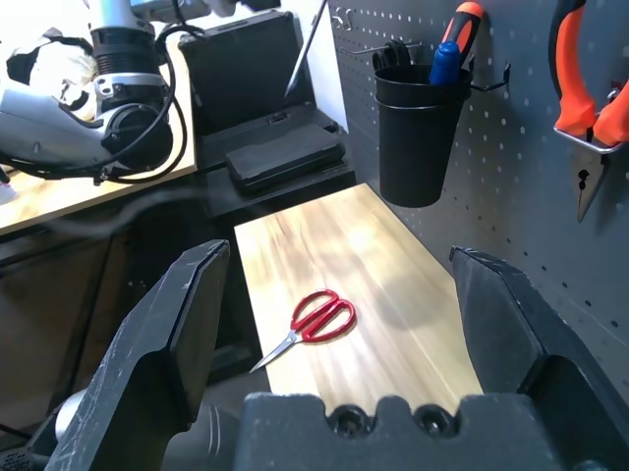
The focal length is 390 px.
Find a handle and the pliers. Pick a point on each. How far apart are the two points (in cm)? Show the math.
Handle: at (464, 25), depth ~ 31.8 cm
Pliers: at (580, 123), depth ~ 23.5 cm
Offset across the image ~ 11.2 cm
Depth offset = 31.8 - 23.5 = 8.3 cm
Distance = sqrt(offset across the image**2 + depth offset**2) = sqrt(11.2**2 + 8.3**2) = 13.9 cm
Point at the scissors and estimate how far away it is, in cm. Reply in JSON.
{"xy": [305, 329], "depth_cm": 53.6}
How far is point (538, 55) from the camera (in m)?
0.29
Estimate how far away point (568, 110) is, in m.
0.24
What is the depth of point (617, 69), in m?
0.23
